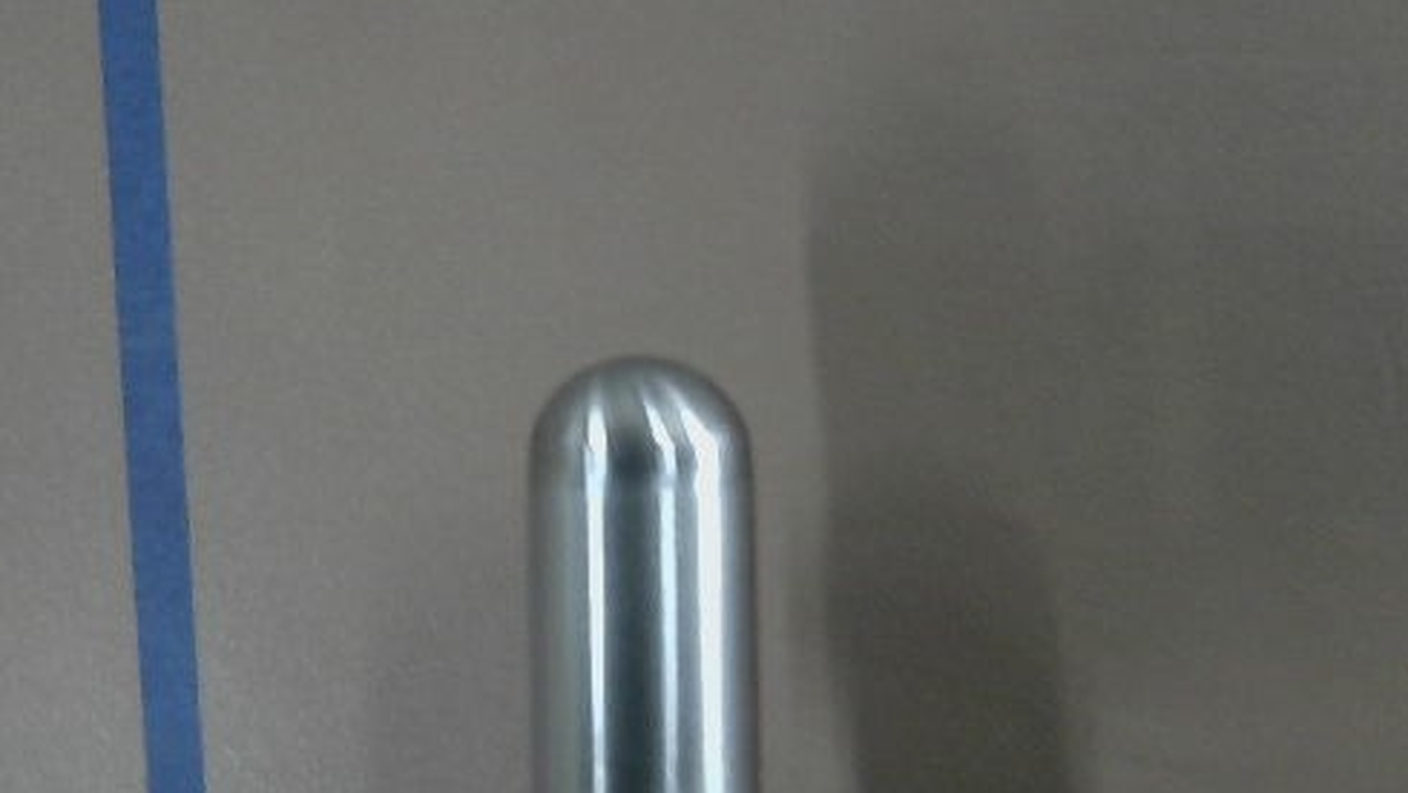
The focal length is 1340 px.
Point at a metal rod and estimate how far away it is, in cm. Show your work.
Location: (645, 647)
Edges: (536, 659), (754, 657)
Size in the image = sqrt((754 - 536)^2 + (659 - 657)^2) = 218 px
Physical size ≈ 2.5 cm
Distance = focal length * physical size / size in the image = 1340 * 2.5 / 218 = 15.4 cm
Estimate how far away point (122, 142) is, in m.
0.205
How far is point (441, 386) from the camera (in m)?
0.196
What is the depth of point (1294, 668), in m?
0.174
